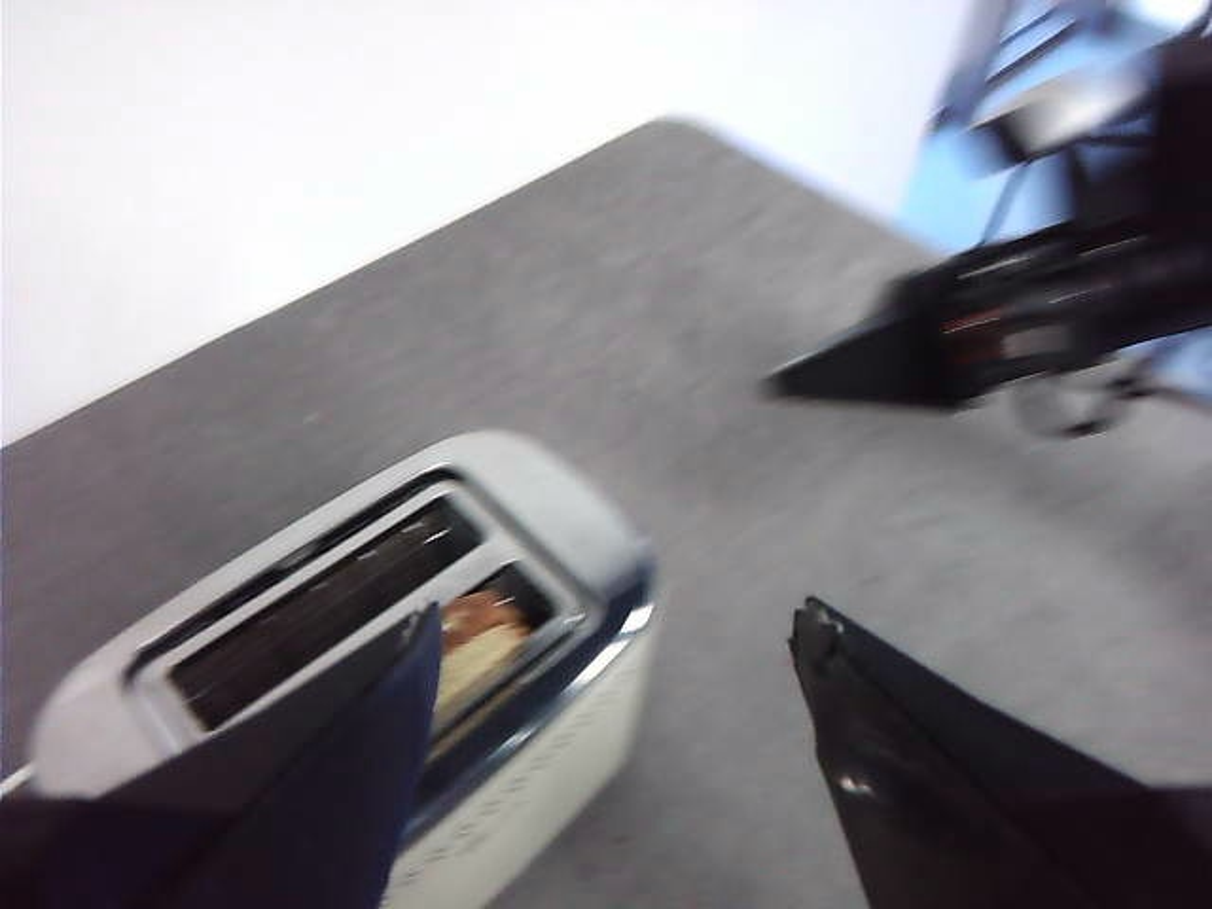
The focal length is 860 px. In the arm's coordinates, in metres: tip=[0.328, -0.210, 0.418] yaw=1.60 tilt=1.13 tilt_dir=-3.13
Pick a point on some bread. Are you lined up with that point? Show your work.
Bread: at (476, 644)
Spot straight below the gripper: below the image
Offset right in the image ≈ -0.055 m
Offset up in the image ≈ 0.126 m
Image right, in the arm's axes = (cos(yaw), sin(yaw)) = (cos(1.60), sin(1.60)) = (-0.029, 1.000)
Image up, in the arm's axes = (-sin(yaw), cos(yaw)) = (-1.000, -0.029)
Move = offset right × image right + offset up × image up = -0.055 × (-0.029, 1.000) + 0.126 × (-1.000, -0.029) = (-0.124, -0.059) m
Target = tip + move = (0.328, -0.210) + (-0.124, -0.059) = (0.204, -0.269) m
Length of the move = √((-0.124)² + (-0.059)²) = 0.137 m
Lined up (within 0.02 m)? 0.137 ≥ 0.02, so no
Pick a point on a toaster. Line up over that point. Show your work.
Toaster: at (550, 552)
Spot straight below the gripper: below the image
Offset right in the image ≈ -0.027 m
Offset up in the image ≈ 0.176 m
Image right, in the arm's axes = (cos(yaw), sin(yaw)) = (cos(1.60), sin(1.60)) = (-0.029, 1.000)
Image up, in the arm's axes = (-sin(yaw), cos(yaw)) = (-1.000, -0.029)
Move = offset right × image right + offset up × image up = -0.027 × (-0.029, 1.000) + 0.176 × (-1.000, -0.029) = (-0.175, -0.032) m
Target = tip + move = (0.328, -0.210) + (-0.175, -0.032) = (0.153, -0.242) m
Length of the move = √((-0.175)² + (-0.032)²) = 0.178 m
Lined up to begin with (within 0.02 m)? 0.178 ≥ 0.02, so no
